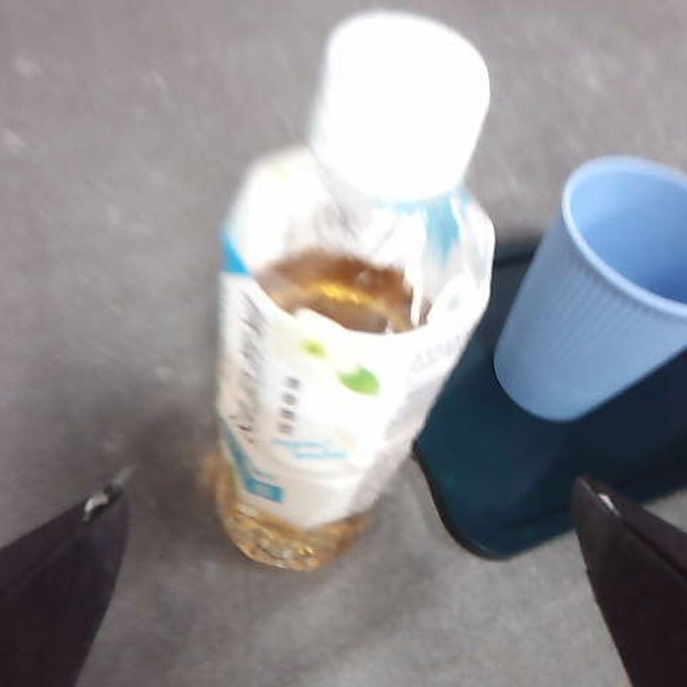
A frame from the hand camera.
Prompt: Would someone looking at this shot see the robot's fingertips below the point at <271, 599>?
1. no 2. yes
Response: 1. no

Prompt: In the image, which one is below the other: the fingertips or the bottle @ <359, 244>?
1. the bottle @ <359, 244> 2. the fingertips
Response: 2. the fingertips

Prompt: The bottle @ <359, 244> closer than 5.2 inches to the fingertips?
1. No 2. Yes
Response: 2. Yes

